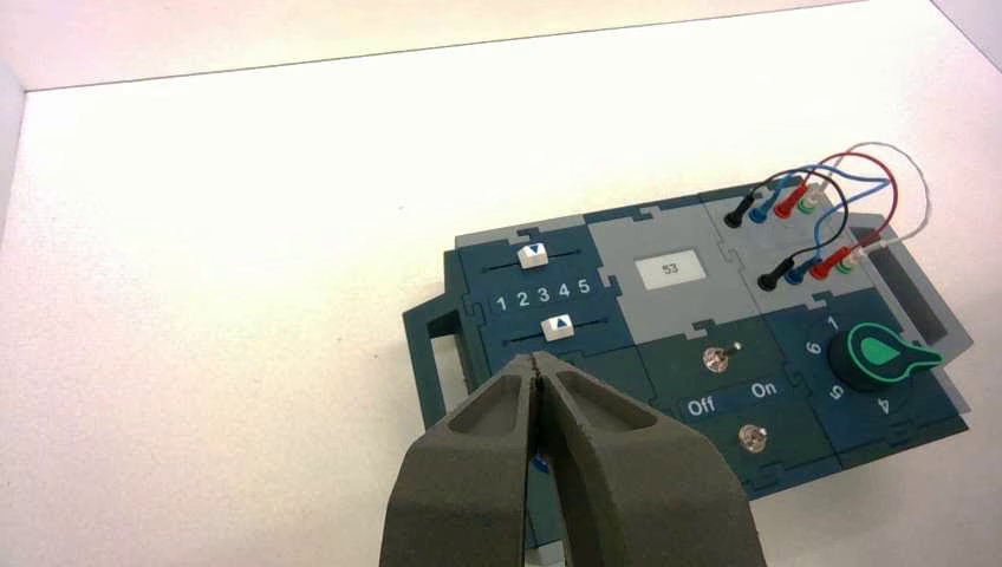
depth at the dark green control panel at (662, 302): 36.1 cm.
